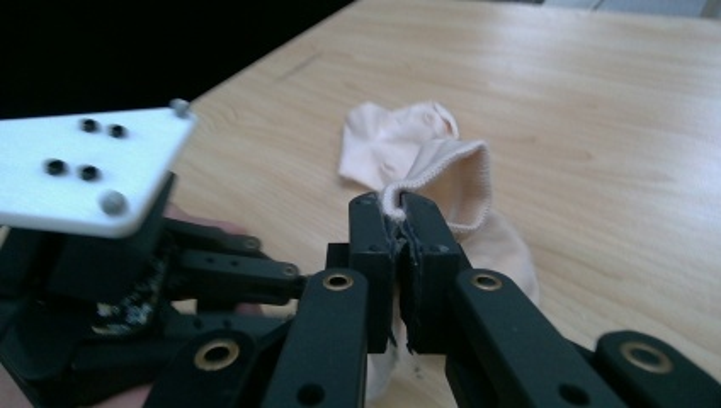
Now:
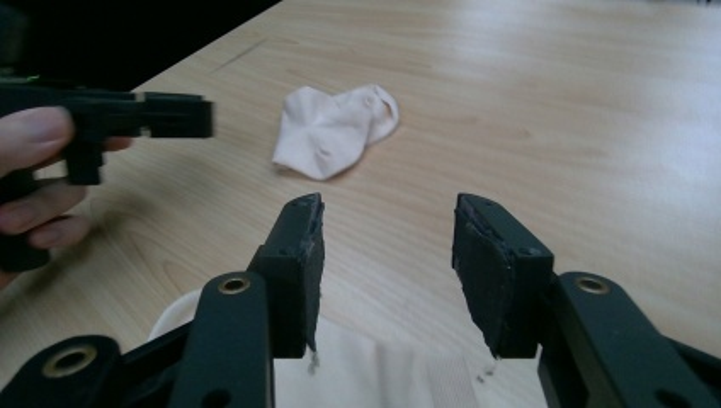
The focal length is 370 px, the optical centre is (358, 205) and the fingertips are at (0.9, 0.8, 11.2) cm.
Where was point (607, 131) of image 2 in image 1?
[671, 155]
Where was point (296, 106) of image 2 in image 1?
[359, 121]
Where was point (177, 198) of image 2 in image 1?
[246, 204]
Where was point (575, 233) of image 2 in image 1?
[641, 258]
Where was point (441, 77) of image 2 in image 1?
[497, 95]
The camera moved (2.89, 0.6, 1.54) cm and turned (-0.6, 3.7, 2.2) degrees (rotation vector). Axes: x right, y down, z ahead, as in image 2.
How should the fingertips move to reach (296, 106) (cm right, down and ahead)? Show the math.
Match in image 1: (359, 121)
Lens distortion: small
With the camera's turn undone = (359, 121) rotated by (0.6, -3.7, -2.2) degrees = (332, 117)
Disparity in x = 332 - 296 = 36 px
Pixels from centre = 332 - 358 = -26 px
Depth = (focal length * move right - pixels from centre * move ahead) / disparity = (370 * 2.89 - (-26) * 1.54) / 36 = (1069.3 - (-40.04)) / 36 = 1109.34 / 36 = 30.8 cm
Right of the camera = (x - centre x) * depth / focal length = (296 - 358) * 30.8 / 370 = -5.2 cm
Down from the camera = (y - centre y) * depth / focal length = (106 - 205) * 30.8 / 370 = -8.2 cm
Offset = (right, down, depth) - fingertips = (-5.2, -8.2, 30.8) - (0.9, 0.8, 11.2) = (-6.1, -9.0, 19.6) cm
Between the fingers? no
